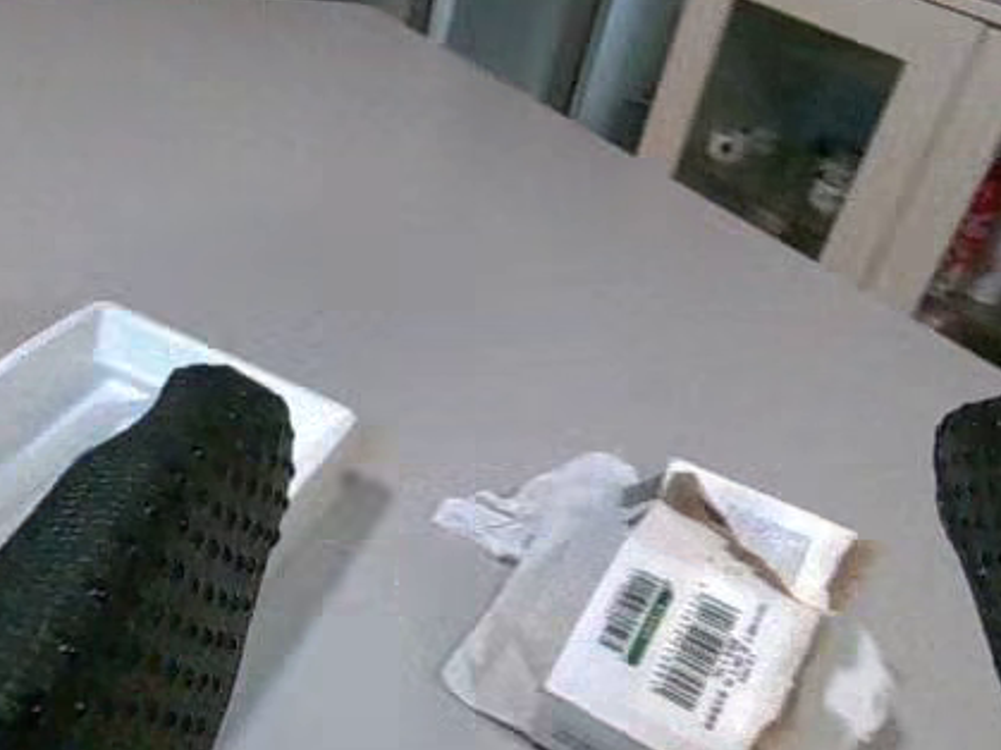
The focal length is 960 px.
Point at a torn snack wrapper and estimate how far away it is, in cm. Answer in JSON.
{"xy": [665, 648], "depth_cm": 25.5}
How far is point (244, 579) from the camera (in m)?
0.09
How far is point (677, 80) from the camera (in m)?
1.20
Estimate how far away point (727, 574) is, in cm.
26.7
